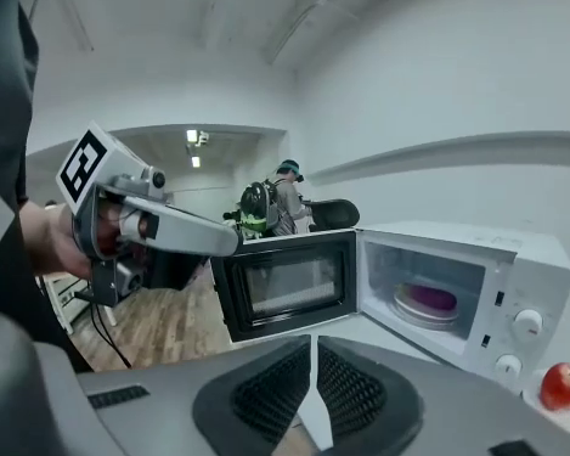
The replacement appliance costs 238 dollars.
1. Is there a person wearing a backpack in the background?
Yes, there is.
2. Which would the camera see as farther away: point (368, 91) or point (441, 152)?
The more distant is point (368, 91).
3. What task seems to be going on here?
Someone seems to be using hand-held grippers to put food into or take it out of a microwave.
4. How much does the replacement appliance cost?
238 dollars
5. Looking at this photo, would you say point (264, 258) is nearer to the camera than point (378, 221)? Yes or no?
yes
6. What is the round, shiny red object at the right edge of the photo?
It looks like an apple or a tomato.
